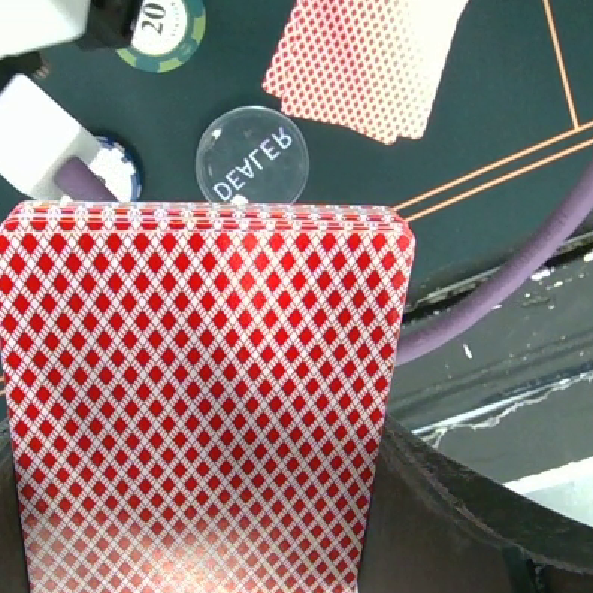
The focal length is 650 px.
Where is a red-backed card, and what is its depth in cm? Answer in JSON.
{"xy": [199, 335], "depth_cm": 9.9}
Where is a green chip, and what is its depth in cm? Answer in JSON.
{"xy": [168, 36], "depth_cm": 26.1}
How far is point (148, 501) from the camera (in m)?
0.111
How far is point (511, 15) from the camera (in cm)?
25.6
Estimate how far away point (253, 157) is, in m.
0.286
